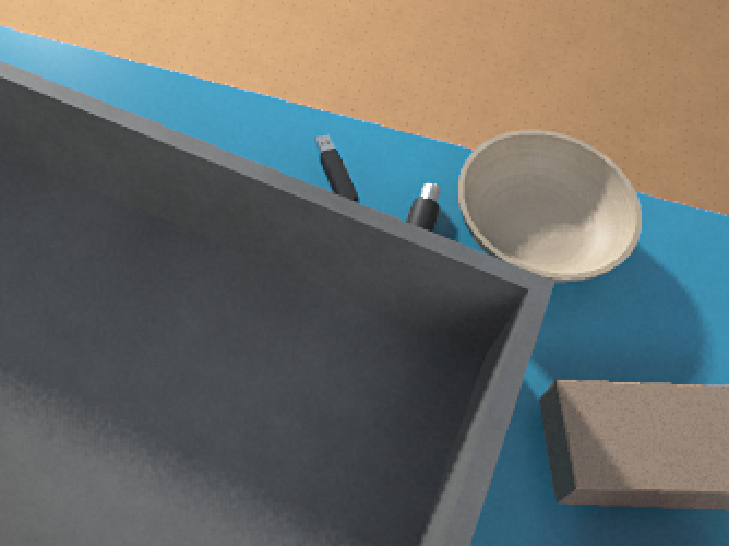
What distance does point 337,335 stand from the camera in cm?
42.4

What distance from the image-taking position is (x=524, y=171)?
489mm

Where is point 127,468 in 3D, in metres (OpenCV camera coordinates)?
(-0.113, 0.093, 0.373)

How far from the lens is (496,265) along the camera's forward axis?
37.3cm

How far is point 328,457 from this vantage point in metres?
0.391

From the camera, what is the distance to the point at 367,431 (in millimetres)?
401

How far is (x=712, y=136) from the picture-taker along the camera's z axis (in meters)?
1.730

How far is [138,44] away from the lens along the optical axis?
1.657 meters

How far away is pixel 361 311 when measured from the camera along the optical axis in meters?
0.433
